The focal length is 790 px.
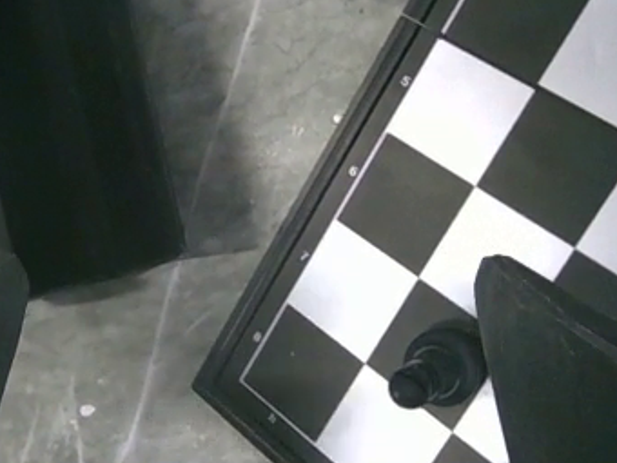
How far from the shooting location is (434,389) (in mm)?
233

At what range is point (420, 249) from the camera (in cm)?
26.4

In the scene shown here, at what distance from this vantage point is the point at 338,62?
29.5 centimetres

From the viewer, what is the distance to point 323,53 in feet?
0.976

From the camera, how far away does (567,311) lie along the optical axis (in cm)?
11.1

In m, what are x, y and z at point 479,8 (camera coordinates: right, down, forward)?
(0.055, -0.072, 0.252)

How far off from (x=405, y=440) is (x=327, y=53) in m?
0.142

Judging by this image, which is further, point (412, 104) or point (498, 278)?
point (412, 104)

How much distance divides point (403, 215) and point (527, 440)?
5.89 inches

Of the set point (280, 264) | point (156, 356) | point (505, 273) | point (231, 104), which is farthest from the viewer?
point (156, 356)

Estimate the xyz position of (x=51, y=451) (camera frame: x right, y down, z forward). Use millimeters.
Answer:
(-117, 99, 360)

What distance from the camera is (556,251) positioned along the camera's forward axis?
9.66 inches

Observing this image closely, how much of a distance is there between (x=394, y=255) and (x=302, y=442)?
7.5cm

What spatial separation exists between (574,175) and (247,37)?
13.9 centimetres

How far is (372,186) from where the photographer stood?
270 mm

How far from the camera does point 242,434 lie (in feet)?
0.962

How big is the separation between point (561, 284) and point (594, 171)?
35mm

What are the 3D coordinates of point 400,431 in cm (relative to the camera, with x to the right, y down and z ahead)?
(3.0, 6.6, 26.9)

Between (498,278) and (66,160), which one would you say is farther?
(66,160)

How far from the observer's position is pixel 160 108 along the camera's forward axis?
328 mm

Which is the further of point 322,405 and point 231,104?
point 231,104

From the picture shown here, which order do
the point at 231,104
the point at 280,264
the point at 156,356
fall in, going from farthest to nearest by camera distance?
the point at 156,356 → the point at 231,104 → the point at 280,264

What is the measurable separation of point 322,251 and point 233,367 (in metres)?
0.057
